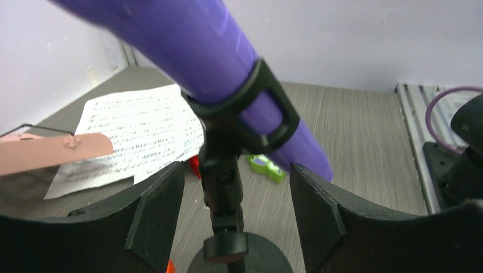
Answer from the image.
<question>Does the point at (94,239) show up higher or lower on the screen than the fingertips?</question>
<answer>Lower</answer>
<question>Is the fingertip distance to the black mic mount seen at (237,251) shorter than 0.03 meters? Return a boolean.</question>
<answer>False</answer>
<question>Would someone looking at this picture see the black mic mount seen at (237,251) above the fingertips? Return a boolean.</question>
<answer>False</answer>
